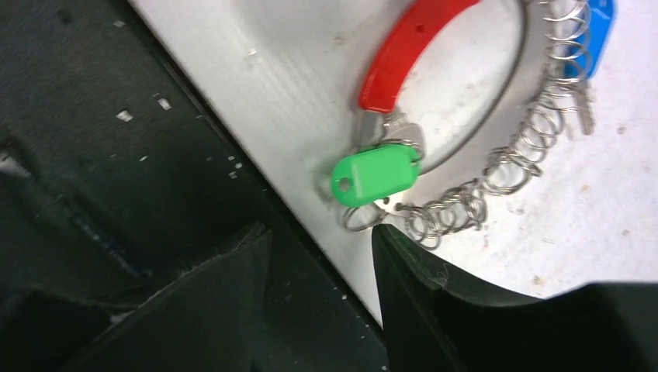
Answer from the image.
Q1. Which side of the blue key at 599,23, right or left in the camera view, faces away from the green key at 375,173?
A1. right

Q2. Suppose a toss meant for the green key at 375,173 hit the blue key at 599,23 instead. Did it go wide to the right or left of the target, as seen by the camera?
A2. right

Q3. If objects in the photo were listed from top to bottom, which of the blue key at 599,23 or the green key at 375,173 would come earlier?
A3. the blue key

